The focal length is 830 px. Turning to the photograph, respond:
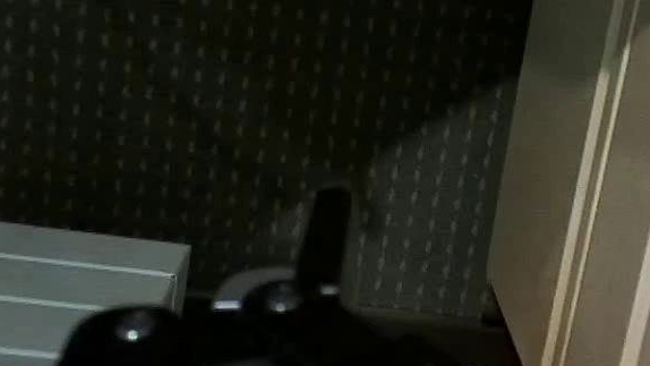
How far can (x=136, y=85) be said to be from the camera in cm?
92.3

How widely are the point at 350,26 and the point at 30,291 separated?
409mm

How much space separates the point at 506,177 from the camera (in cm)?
81.8

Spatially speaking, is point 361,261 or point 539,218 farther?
point 361,261

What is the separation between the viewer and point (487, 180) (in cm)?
93.1

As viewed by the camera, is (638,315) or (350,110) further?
(350,110)

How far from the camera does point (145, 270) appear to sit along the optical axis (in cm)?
74.8

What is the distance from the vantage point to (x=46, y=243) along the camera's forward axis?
0.780 metres

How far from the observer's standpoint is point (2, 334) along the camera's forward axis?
62.8cm

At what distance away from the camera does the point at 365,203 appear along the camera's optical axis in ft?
3.106

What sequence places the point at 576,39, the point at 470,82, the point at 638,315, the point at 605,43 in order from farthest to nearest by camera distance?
the point at 470,82, the point at 576,39, the point at 605,43, the point at 638,315

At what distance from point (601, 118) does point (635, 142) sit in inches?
2.78

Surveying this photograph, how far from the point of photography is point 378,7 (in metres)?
0.881

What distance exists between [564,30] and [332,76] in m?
0.308

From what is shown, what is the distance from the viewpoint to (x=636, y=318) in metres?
0.448

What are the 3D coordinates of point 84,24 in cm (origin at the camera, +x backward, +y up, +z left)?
(-90.8, 16.9, 25.0)

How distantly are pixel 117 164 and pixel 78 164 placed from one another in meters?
0.041

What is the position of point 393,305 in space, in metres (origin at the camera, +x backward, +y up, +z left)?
(-0.981, -0.142, -0.082)

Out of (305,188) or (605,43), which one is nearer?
(605,43)

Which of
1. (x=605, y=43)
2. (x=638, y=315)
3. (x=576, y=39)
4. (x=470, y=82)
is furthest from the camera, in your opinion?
(x=470, y=82)

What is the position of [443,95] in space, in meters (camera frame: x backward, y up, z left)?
(-0.906, 0.096, -0.131)

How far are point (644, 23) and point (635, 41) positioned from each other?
1.8 centimetres

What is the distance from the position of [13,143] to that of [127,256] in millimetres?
263
